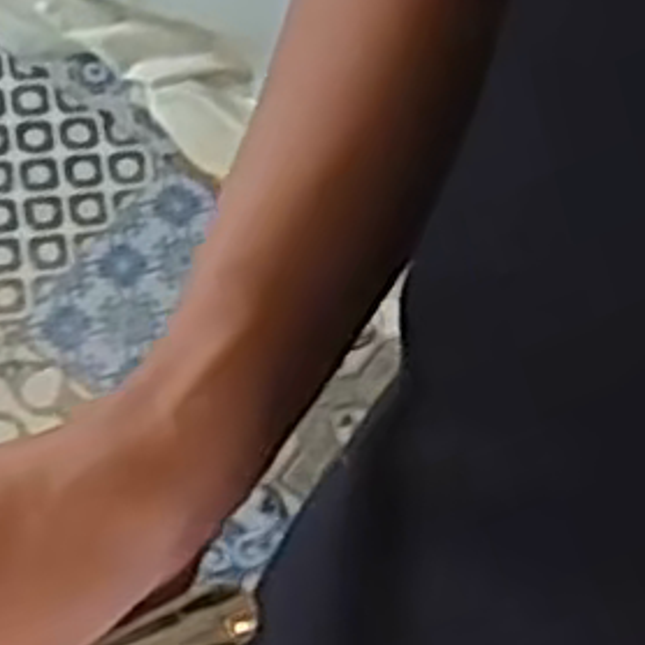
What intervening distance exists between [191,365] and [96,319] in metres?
1.32

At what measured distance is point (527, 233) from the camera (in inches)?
20.30

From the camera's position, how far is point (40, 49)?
1.89 m

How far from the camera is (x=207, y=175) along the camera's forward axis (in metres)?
1.82

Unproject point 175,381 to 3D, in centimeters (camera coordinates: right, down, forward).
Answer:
(-4.1, 1.6, 41.3)

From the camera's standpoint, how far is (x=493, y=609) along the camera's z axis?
1.756 feet

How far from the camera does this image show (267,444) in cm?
42.4

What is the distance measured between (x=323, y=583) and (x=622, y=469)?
0.11 metres

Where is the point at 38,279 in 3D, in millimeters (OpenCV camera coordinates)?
(-334, -51, 1740)

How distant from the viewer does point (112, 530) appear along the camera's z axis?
395 mm

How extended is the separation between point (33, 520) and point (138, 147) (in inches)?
58.19

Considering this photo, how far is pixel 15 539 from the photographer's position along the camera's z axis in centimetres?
38.5

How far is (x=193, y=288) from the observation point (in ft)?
1.40

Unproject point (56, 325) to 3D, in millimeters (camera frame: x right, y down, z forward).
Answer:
(-308, 4, 1715)

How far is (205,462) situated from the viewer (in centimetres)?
40.8
